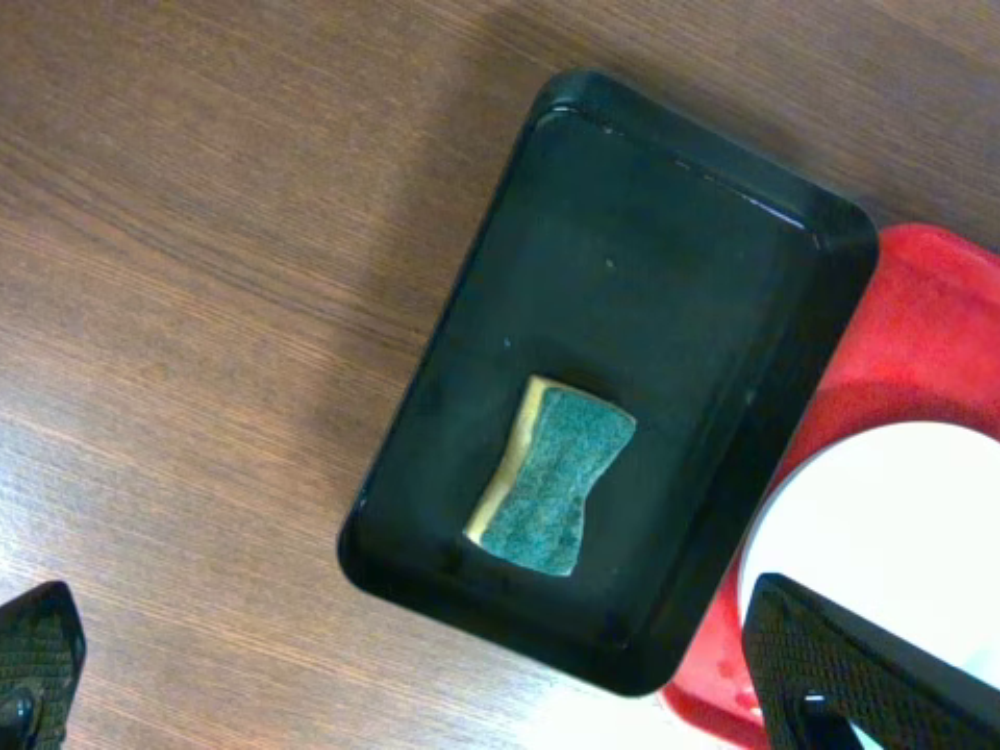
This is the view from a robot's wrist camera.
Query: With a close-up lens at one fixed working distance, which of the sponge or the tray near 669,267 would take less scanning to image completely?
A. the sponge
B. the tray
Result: A. the sponge
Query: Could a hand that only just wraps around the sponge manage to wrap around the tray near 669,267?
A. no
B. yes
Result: A. no
